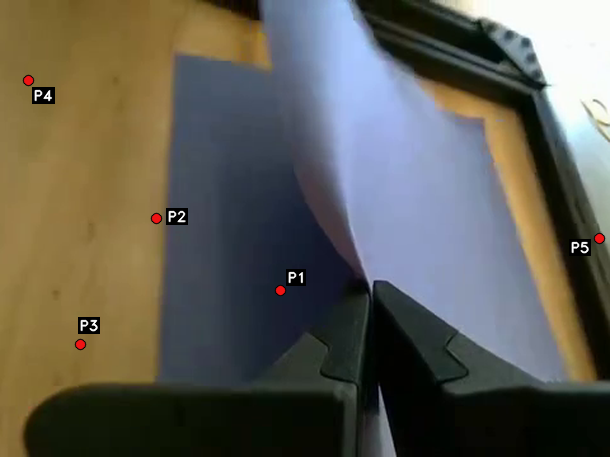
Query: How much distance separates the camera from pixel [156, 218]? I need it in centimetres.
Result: approximately 19.7 centimeters
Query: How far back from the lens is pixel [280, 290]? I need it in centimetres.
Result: approximately 20.0 centimeters
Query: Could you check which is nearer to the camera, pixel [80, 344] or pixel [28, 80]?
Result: pixel [80, 344]
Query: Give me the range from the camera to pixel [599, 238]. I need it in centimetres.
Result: approximately 28.6 centimeters
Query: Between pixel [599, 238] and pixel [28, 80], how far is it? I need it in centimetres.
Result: approximately 36.6 centimeters
